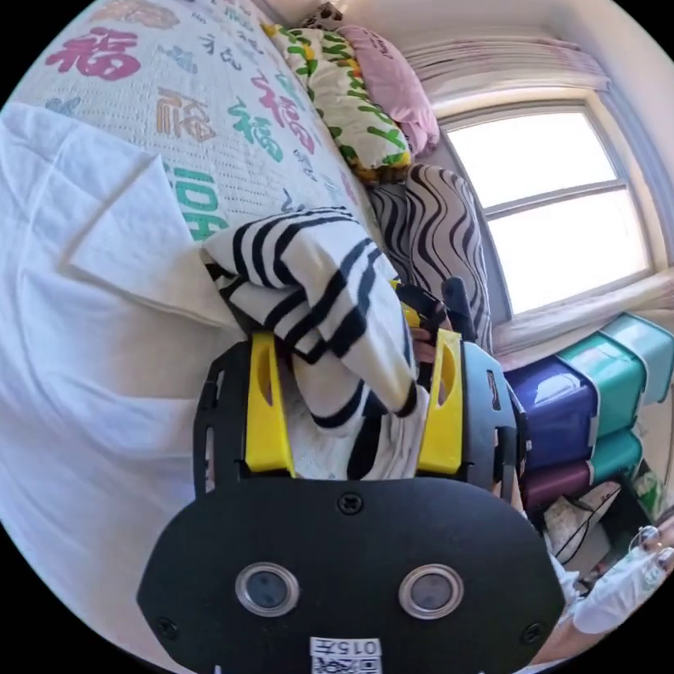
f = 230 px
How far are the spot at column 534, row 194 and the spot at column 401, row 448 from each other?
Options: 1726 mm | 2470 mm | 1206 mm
1726 mm
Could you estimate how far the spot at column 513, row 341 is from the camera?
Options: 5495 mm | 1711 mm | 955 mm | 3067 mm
955 mm
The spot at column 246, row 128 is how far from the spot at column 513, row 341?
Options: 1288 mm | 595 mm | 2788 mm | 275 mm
1288 mm
